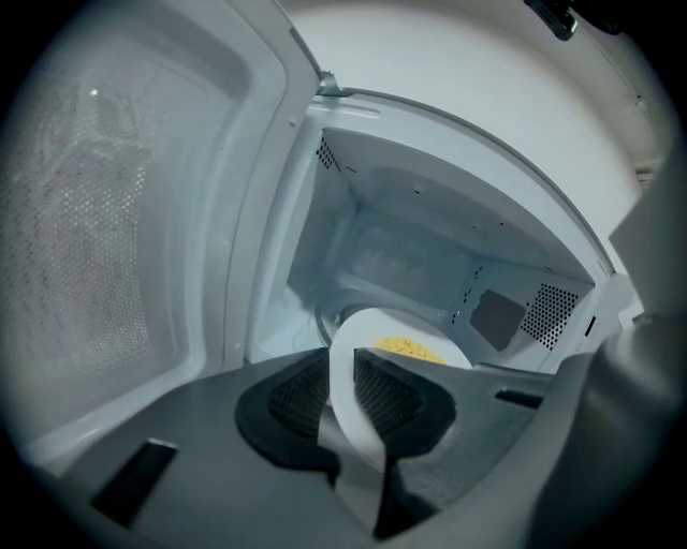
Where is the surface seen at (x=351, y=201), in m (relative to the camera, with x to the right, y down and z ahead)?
(0.014, -0.121, 0.263)

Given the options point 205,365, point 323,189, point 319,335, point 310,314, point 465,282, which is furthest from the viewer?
point 465,282

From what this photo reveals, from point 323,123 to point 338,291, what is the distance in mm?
274

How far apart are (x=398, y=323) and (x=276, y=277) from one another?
0.389ft

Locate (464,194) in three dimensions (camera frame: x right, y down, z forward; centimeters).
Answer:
(8.4, -5.4, 9.1)

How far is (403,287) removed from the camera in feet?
1.177

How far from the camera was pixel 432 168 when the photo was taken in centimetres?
8.6

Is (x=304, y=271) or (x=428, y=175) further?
(x=304, y=271)

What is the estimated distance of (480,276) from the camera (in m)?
0.273

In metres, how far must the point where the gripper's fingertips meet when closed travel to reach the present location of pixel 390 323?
0.052

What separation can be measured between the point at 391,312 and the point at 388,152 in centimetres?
13.5

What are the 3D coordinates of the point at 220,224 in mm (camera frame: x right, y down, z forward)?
(-59, -23, 66)

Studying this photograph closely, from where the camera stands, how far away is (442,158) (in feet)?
0.244

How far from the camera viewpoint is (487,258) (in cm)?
26.5

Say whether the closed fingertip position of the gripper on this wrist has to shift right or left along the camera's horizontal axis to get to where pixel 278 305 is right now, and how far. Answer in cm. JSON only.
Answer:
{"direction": "left", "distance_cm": 6.7}

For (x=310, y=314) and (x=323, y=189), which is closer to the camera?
(x=323, y=189)

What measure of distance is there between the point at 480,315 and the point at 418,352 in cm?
19.7

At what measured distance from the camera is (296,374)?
6.8 centimetres

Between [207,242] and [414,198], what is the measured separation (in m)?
0.245

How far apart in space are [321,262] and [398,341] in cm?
20.3

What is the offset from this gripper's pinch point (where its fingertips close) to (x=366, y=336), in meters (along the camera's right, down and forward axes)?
(0.012, 0.001, 0.021)

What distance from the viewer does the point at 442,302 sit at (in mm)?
343

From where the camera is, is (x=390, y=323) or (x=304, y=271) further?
(x=304, y=271)

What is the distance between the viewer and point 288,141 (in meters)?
0.075

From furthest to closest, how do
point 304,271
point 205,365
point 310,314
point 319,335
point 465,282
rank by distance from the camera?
point 465,282, point 304,271, point 310,314, point 319,335, point 205,365

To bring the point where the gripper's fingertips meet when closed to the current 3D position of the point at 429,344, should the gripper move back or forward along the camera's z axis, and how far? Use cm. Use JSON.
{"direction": "forward", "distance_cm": 3.2}

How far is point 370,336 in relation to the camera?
132mm
